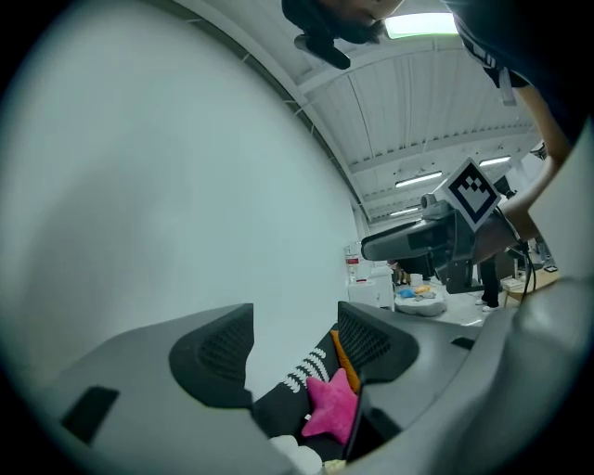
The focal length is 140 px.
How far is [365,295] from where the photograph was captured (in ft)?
4.255

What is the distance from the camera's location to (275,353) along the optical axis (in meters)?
0.489

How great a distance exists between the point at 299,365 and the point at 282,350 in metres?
0.124

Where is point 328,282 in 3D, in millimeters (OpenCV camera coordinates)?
(252, 366, 1057)

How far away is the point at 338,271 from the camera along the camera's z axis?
1.274 metres

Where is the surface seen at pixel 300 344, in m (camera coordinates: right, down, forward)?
(0.022, 0.563, 0.619)

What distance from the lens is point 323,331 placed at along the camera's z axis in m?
0.809

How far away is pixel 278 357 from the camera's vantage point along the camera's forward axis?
0.490m

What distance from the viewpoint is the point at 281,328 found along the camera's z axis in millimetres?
570

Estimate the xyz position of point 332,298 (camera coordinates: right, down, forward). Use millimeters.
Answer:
(292, 497, 1045)

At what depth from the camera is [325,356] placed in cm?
58.9

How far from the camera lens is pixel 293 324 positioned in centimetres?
63.8

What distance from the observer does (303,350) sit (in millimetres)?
613

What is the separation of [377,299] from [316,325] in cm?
85.0
